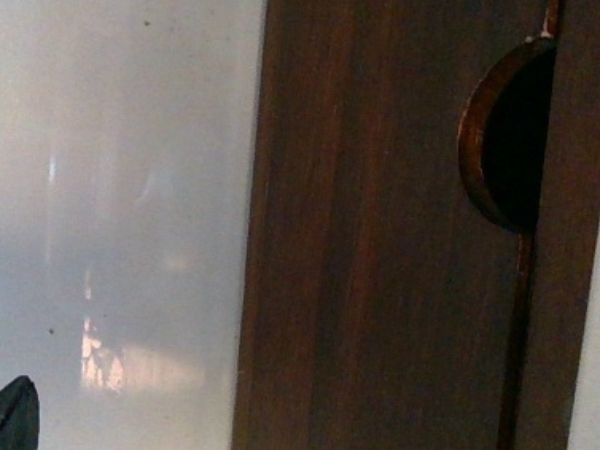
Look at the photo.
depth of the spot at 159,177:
0.206 metres
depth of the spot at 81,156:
0.191 metres
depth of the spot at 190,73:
0.209 metres
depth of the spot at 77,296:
0.193 metres
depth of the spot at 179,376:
0.216 metres
